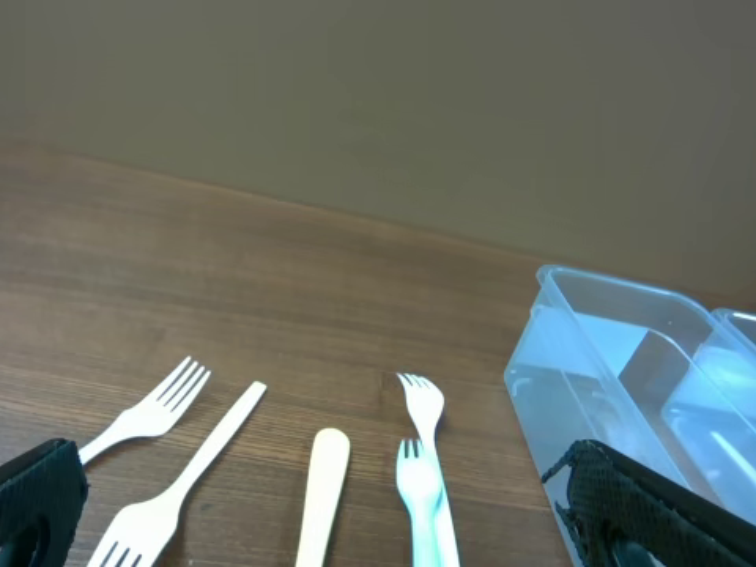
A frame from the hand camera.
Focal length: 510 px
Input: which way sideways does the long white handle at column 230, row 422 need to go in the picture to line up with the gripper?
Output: right
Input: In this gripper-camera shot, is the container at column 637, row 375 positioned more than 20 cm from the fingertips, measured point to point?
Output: yes
